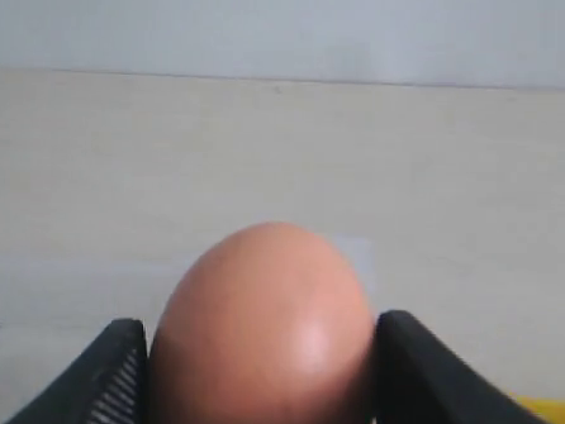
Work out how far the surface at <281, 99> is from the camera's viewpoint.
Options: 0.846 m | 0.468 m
0.468 m
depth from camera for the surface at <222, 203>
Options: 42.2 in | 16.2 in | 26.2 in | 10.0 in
16.2 in
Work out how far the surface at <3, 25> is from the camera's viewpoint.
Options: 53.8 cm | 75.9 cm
53.8 cm
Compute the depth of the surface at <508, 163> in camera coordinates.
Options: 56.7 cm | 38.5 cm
38.5 cm
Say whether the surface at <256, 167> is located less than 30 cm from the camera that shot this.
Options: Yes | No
No
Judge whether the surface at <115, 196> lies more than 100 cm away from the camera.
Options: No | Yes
No
